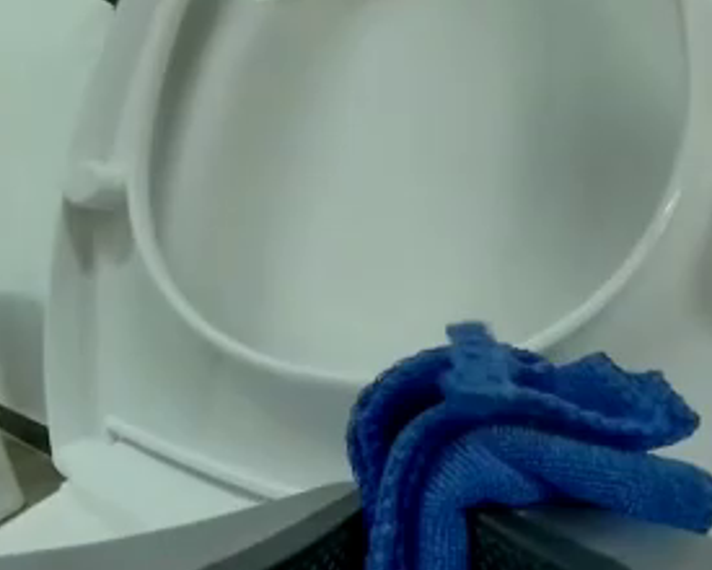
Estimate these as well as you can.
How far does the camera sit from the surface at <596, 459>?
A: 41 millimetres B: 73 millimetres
B: 73 millimetres
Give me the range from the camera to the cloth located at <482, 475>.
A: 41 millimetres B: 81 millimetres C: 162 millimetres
B: 81 millimetres
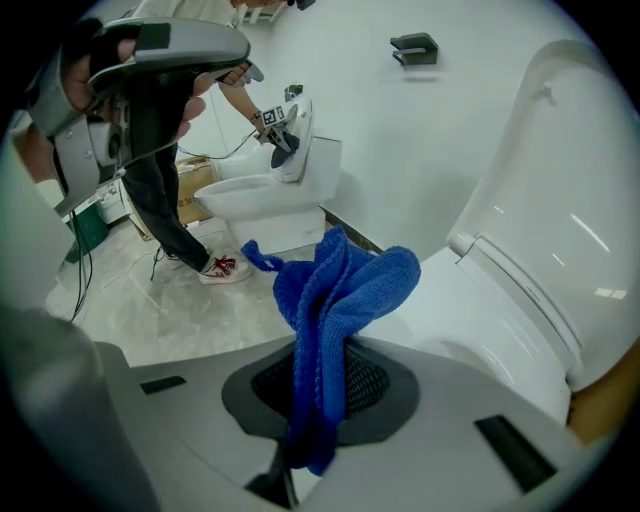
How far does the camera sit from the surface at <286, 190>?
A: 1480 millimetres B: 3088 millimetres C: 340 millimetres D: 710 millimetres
D: 710 millimetres
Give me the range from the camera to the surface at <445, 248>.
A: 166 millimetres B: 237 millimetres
B: 237 millimetres
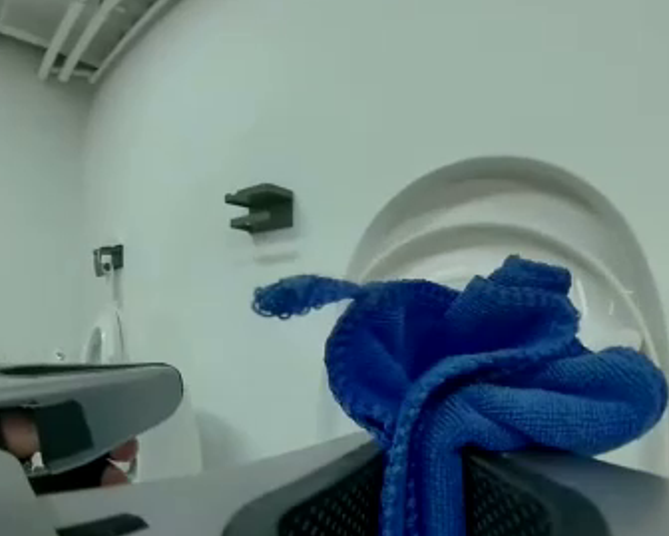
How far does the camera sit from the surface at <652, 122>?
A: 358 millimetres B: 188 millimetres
A: 358 millimetres
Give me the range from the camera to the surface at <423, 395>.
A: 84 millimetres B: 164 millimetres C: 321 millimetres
A: 84 millimetres
